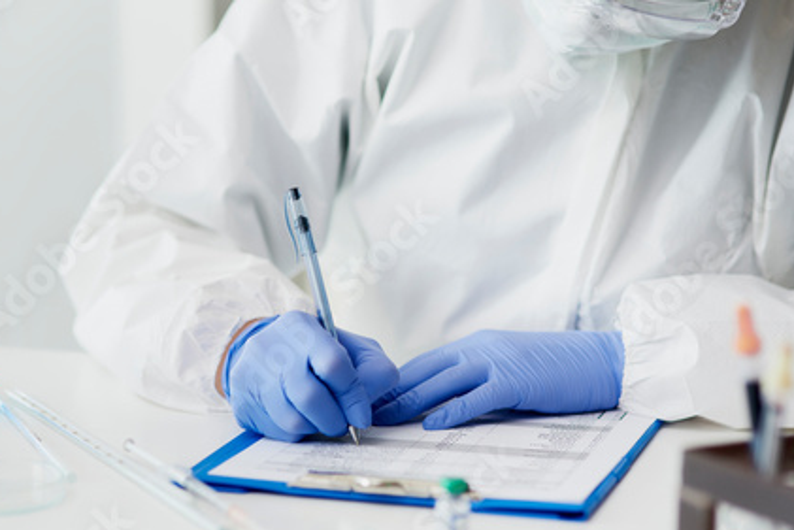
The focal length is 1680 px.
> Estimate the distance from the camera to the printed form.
38.9 inches
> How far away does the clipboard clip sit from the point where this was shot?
36.6 inches
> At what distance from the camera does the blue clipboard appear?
36.1 inches
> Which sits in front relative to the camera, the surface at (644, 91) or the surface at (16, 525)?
The surface at (16, 525)
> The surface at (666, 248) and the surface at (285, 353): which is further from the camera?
The surface at (666, 248)
